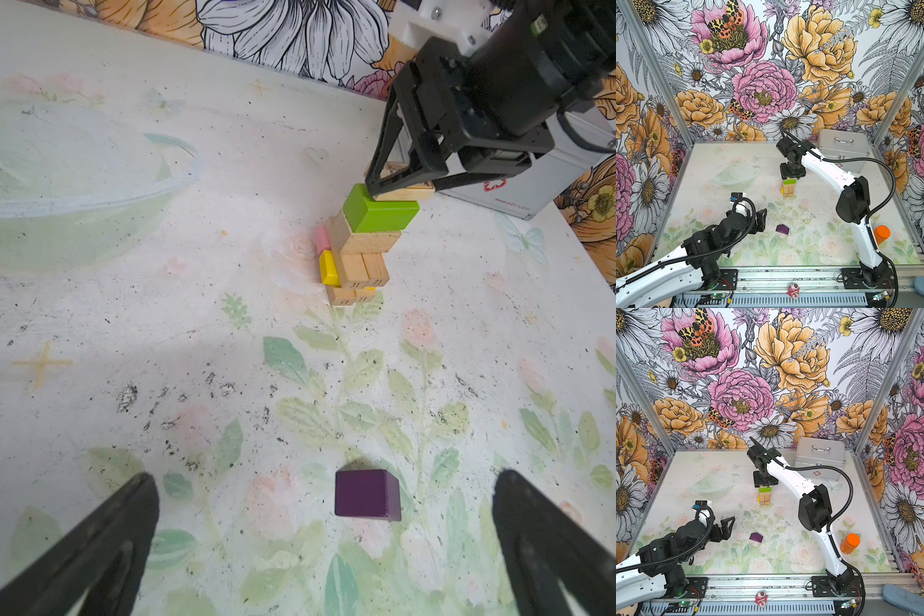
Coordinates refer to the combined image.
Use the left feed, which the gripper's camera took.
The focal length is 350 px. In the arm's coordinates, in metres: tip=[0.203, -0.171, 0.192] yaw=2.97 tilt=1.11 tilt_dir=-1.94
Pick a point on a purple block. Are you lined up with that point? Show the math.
Purple block: at (368, 493)
Going straight down, the gripper lands at: (223, 533)
Offset right in the picture ≈ 0.099 m
Offset up in the picture ≈ 0.023 m
Picture right, in the arm's axes = (cos(yaw), sin(yaw)) = (cos(2.97), sin(2.97)) = (-0.985, 0.171)
Picture up, in the arm's axes = (-sin(yaw), cos(yaw)) = (-0.171, -0.985)
Move = offset right × picture right + offset up × picture up = 0.099 × (-0.985, 0.171) + 0.023 × (-0.171, -0.985) = (-0.101, -0.006) m
Target = tip + move = (0.203, -0.171) + (-0.101, -0.006) = (0.102, -0.177) m
Length of the move = √((-0.101)² + (-0.006)²) = 0.101 m
Lined up (within 0.02 m)? 0.101 ≥ 0.02, so no
